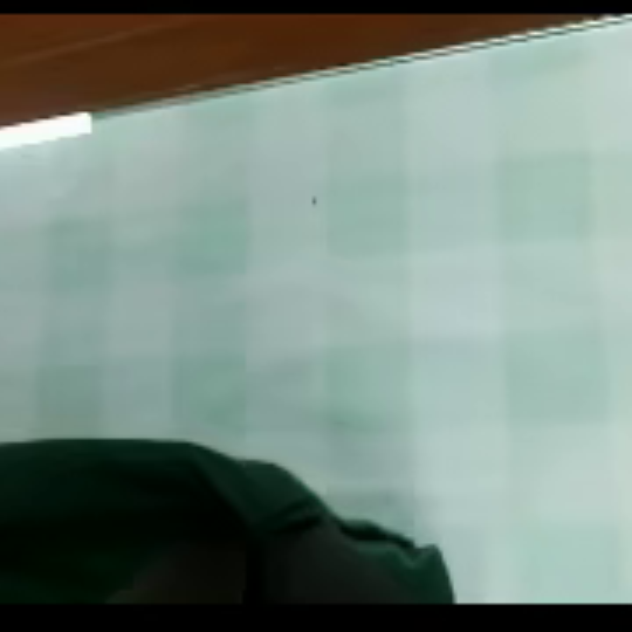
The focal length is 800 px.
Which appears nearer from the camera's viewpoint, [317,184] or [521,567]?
[521,567]

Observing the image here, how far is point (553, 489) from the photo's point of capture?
13.01 inches

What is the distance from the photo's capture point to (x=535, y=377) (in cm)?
34.5

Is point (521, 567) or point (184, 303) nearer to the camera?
point (521, 567)

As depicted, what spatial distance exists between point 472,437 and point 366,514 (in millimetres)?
56

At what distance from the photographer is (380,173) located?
391 mm

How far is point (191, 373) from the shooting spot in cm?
39.1

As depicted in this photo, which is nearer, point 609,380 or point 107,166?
point 609,380

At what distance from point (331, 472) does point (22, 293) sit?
202 millimetres

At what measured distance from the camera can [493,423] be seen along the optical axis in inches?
13.58

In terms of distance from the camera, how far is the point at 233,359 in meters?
0.39

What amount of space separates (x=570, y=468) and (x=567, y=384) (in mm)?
35

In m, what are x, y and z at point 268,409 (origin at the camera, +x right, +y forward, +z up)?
(-0.022, 0.375, -0.044)

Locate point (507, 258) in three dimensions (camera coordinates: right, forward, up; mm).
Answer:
(83, 363, 25)

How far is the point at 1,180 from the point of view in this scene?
0.46 meters

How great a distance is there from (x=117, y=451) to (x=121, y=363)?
0.153 ft

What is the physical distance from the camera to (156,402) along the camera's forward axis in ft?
1.29

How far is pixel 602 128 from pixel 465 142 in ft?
0.19

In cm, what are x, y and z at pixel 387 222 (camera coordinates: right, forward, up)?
(3.3, 38.3, 4.3)

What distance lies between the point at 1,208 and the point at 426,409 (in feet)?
0.88

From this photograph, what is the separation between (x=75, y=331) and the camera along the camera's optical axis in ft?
1.37
